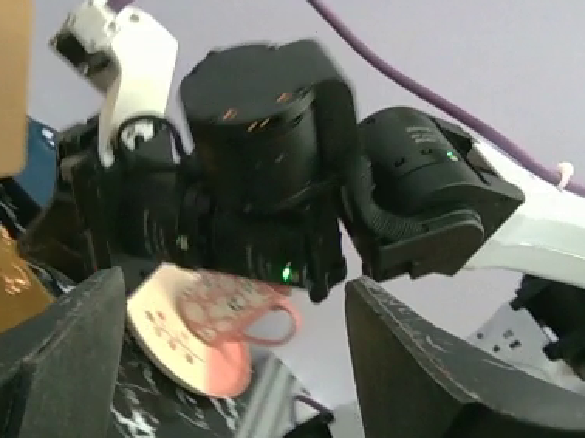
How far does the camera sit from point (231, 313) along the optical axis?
71.1 cm

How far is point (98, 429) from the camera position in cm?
12.1

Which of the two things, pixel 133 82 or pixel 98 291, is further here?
pixel 133 82

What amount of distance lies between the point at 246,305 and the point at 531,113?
1.359 ft

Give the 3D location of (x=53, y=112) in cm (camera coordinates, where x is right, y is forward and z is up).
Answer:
(-33.9, 82.7, 15.1)

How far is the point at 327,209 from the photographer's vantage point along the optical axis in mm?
284

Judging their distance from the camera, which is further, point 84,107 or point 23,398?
point 84,107

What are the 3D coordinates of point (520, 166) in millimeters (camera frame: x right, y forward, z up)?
(134, 366, 31)

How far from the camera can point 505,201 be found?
0.301 meters

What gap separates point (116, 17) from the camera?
0.288 metres

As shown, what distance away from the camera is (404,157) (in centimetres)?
29.8

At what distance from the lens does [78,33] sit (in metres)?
0.269

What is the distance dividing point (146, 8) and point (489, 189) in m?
0.628

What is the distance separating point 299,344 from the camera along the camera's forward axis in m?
0.880

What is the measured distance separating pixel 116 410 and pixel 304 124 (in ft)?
1.370

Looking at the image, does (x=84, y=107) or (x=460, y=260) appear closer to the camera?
(x=460, y=260)

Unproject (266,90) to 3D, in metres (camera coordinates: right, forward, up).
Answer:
(-0.010, 0.237, 0.051)

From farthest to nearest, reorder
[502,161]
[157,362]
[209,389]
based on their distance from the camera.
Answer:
[209,389] > [157,362] > [502,161]

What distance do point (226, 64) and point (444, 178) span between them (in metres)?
0.114

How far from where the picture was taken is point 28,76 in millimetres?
505

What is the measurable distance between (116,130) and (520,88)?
1.925ft

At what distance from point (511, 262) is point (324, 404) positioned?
609 millimetres

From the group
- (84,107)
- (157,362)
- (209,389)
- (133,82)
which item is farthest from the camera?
(84,107)
